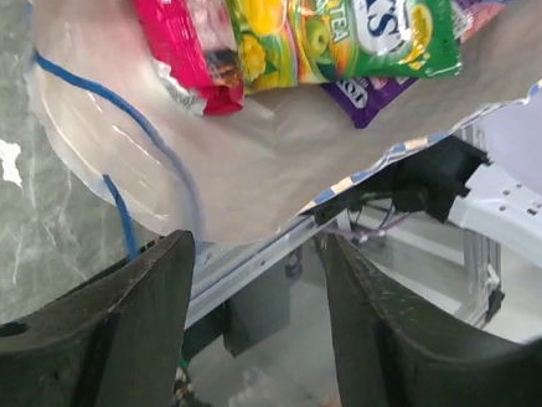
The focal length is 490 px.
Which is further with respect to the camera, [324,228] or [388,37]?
[324,228]

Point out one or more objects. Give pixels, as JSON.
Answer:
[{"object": "loose thin blue cord handle", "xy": [148, 128]}]

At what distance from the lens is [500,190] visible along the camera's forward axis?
18.81 inches

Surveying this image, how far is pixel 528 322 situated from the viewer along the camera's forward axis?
1.145 metres

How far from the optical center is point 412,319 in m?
0.082

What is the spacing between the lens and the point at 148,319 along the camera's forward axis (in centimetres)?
10.1

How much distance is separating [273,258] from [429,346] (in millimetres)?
496

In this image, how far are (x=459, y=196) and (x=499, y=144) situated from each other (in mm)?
381

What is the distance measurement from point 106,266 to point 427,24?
327mm

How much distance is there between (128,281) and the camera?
10.1 cm

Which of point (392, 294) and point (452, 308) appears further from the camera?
point (452, 308)

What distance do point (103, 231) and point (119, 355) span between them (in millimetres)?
359

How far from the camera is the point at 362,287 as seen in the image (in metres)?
0.097

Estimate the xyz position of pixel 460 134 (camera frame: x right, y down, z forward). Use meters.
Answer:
(0.300, -0.109, 0.758)

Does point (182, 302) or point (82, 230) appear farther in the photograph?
point (82, 230)

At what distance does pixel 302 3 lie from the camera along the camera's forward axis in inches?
12.85

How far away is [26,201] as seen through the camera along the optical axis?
377mm

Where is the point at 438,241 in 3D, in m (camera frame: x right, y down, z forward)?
(0.361, 0.081, 1.045)
